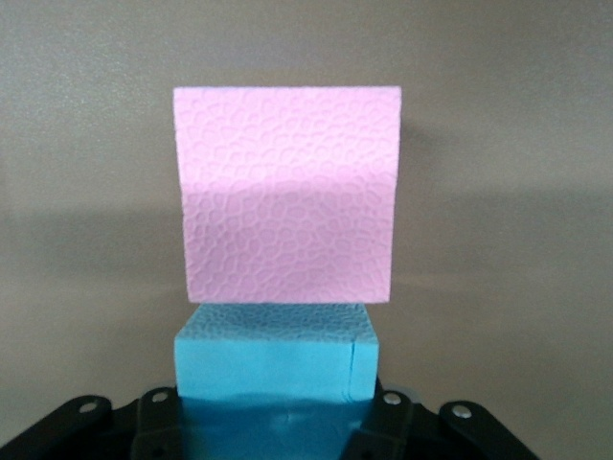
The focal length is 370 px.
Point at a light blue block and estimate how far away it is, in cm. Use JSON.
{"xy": [262, 354], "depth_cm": 10.5}
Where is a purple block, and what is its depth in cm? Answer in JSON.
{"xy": [288, 170], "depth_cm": 9.7}
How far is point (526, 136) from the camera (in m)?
0.154
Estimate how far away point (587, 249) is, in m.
0.166
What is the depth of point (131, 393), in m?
0.185
